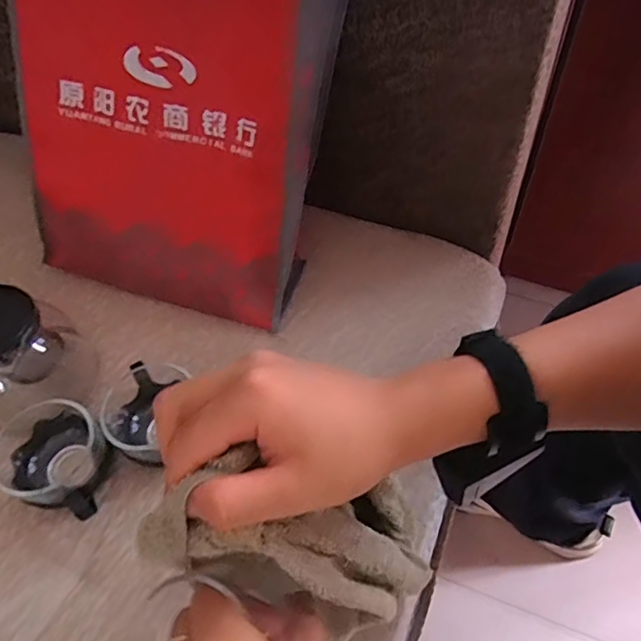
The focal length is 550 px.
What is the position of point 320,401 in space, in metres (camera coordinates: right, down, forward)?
(0.001, 0.039, 0.272)

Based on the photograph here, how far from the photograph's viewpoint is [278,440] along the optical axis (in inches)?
10.58

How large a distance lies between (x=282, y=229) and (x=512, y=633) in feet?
2.107

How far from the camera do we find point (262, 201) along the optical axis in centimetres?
50.3

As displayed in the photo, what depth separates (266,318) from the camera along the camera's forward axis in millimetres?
551

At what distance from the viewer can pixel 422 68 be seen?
50.8cm

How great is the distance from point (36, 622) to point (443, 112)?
55.0 cm

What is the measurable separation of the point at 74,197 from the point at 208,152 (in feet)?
0.459

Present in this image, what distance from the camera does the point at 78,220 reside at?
1.819ft

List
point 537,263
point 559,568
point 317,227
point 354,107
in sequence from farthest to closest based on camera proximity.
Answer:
point 537,263, point 559,568, point 317,227, point 354,107

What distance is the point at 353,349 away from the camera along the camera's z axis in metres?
0.542

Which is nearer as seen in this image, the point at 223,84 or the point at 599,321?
the point at 599,321

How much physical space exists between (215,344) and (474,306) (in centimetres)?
26.8

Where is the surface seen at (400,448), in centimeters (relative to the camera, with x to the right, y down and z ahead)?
(4.2, 6.6, 28.1)

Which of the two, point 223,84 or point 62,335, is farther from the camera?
point 62,335

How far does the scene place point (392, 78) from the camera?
52.2 cm

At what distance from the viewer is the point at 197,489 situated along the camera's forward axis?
0.876 ft

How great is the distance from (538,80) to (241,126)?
0.275 m

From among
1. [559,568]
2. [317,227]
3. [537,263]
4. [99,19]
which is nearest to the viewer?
[99,19]

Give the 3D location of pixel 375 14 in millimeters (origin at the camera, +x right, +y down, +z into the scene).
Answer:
(51, -281, 489)

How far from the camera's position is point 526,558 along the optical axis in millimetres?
782

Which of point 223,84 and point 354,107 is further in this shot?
point 354,107

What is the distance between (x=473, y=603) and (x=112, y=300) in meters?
0.624
